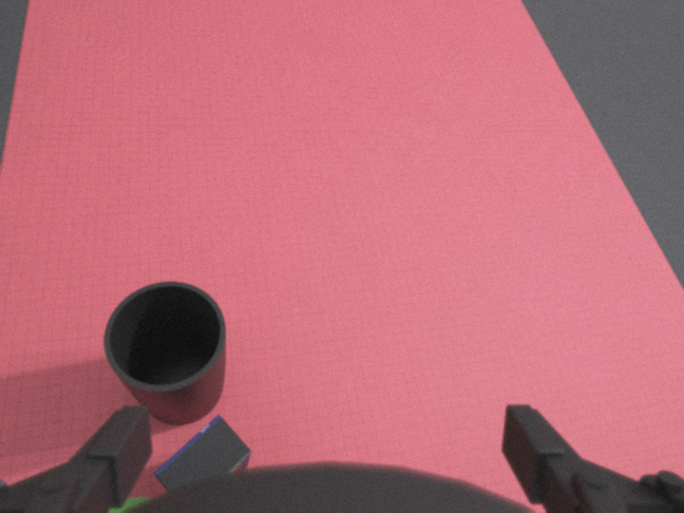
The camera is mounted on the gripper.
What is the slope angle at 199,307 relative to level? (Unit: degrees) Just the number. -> 90
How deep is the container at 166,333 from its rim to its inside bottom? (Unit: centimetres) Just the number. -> 10.5
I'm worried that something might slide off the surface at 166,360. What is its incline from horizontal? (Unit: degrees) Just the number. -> 0
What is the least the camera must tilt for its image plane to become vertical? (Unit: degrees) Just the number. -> 58
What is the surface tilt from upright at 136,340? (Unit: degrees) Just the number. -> 1
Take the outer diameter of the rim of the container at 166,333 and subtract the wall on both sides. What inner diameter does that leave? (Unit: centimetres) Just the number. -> 5.9
